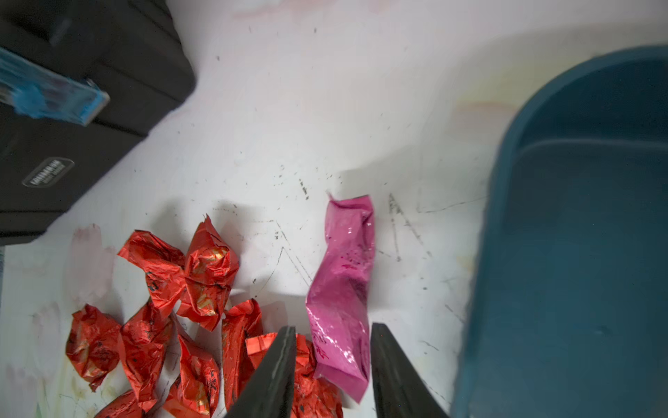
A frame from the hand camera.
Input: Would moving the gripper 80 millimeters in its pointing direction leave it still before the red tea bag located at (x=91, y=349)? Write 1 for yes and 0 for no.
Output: 1
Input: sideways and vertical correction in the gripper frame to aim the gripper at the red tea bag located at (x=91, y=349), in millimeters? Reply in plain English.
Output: The sideways and vertical offset from the gripper's axis to the red tea bag located at (x=91, y=349) is 272 millimeters left and 166 millimeters down.
